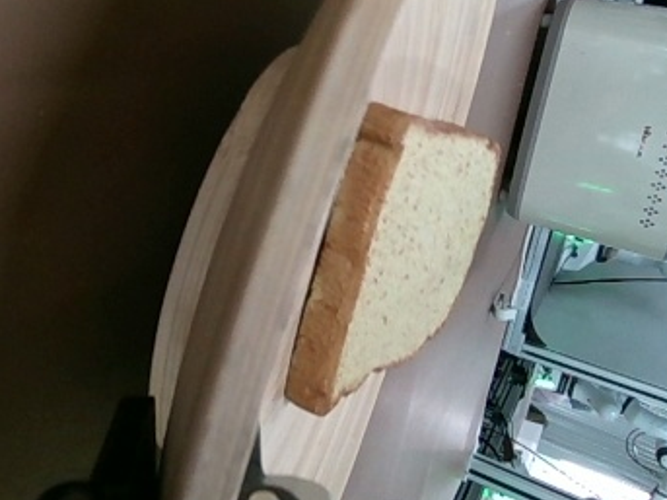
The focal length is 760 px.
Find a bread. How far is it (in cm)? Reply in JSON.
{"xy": [417, 189], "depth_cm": 21.9}
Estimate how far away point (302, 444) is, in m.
0.26
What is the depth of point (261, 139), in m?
0.13
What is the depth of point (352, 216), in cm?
20.4
